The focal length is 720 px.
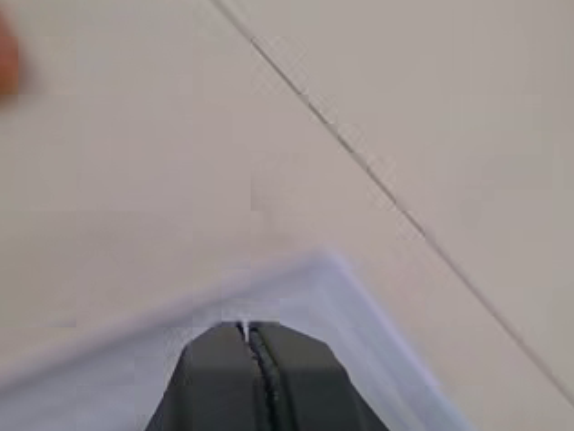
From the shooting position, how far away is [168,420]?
0.229 ft

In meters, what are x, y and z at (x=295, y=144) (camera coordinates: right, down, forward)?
(0.002, -0.020, 0.214)

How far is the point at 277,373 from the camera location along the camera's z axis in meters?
0.076

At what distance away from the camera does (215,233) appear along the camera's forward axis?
17.5 cm

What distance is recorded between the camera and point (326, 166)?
0.698ft

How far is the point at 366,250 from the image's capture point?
0.195 meters

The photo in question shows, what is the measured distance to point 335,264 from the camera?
186mm

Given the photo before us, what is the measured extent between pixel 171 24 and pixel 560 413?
0.512ft

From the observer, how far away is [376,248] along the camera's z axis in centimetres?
19.7

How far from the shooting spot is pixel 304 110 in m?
0.226

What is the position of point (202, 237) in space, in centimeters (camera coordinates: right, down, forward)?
(-2.1, 0.5, 17.3)

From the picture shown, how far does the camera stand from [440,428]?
6.48 inches

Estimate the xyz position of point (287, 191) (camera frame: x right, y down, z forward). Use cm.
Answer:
(0.0, -0.6, 19.9)
